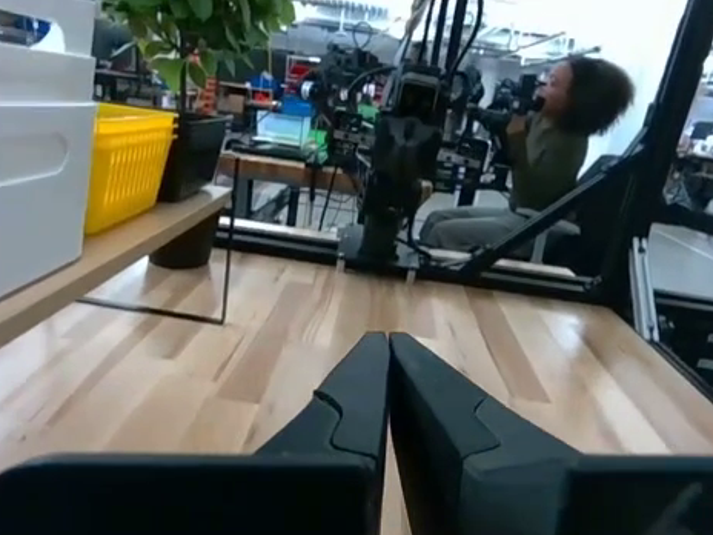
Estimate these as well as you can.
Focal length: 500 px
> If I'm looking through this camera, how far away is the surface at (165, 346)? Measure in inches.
The depth is 18.9 in.
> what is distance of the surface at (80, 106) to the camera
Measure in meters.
It's 0.240 m away.
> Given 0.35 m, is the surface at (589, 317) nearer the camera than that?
no
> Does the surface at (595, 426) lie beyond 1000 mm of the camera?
no
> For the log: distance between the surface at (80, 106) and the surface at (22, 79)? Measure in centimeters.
Somewhere around 4.1 cm.
